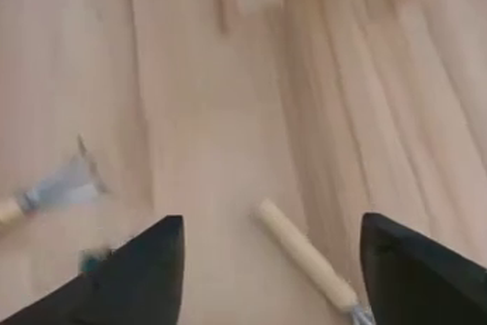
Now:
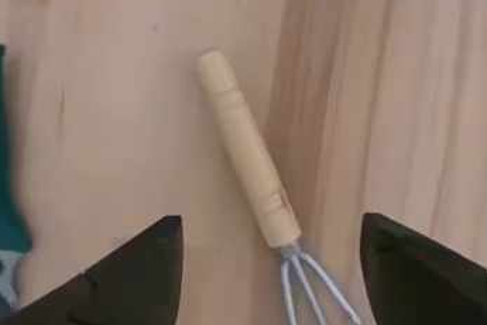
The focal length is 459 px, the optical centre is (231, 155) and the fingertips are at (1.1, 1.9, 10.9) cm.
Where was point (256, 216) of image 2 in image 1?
[323, 291]
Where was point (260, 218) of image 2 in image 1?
[326, 292]
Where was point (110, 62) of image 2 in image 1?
[200, 226]
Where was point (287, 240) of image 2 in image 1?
[350, 303]
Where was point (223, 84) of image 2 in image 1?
[276, 214]
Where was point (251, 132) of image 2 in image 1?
[302, 238]
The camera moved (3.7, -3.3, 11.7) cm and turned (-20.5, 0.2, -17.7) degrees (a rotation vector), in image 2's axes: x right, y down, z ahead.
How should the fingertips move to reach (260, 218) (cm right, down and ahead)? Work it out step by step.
Match in image 1: (326, 292)
Lens distortion: small
Without the rotation = (326, 292) rotated by (20.5, -0.2, 17.7) degrees = (300, 147)
Shift in y = 147 - 218 = -71 px
Pixels from centre = 147 - 155 = -8 px
Depth = (focal length × move down - pixels from centre × move ahead) / shift = (459 × (-3.3) - (-8) × 11.7) / (-71) = (-1514.7 - (-93.6)) / (-71) = -1421.1 / (-71) = 20.0 cm
Right of the camera = (x - centre x) × depth / focal length = (260 - 231) × 20.0 / 459 = 1.3 cm
Down from the camera = (y - centre y) × depth / focal length = (218 - 155) × 20.0 / 459 = 2.7 cm
Offset = (right, down, depth) - fingertips = (1.3, 2.7, 20.0) - (1.1, 1.9, 10.9) = (0.2, 0.8, 9.1) cm
Between the fingers? no
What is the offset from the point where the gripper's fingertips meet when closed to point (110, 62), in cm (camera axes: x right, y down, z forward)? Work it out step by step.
Match in image 1: (200, 226)
Lens distortion: small
Without the rotation = (200, 226) rotated by (20.5, -0.2, 17.7) degrees = (203, 49)
Shift in x = 203 - 110 = 93 px
Pixels from centre = 203 - 231 = -28 px
Depth = (focal length × move right - pixels from centre × move ahead) / shift = (459 × 3.7 - (-28) × 11.7) / 93 = (1698.3 - (-327.6)) / 93 = 2025.9 / 93 = 21.8 cm
Right of the camera = (x - centre x) × depth / focal length = (110 - 231) × 21.8 / 459 = -5.7 cm
Down from the camera = (y - centre y) × depth / focal length = (62 - 155) × 21.8 / 459 = -4.4 cm
Offset = (right, down, depth) - fingertips = (-5.7, -4.4, 21.8) - (1.1, 1.9, 10.9) = (-6.8, -6.3, 10.9) cm
Between the fingers? no
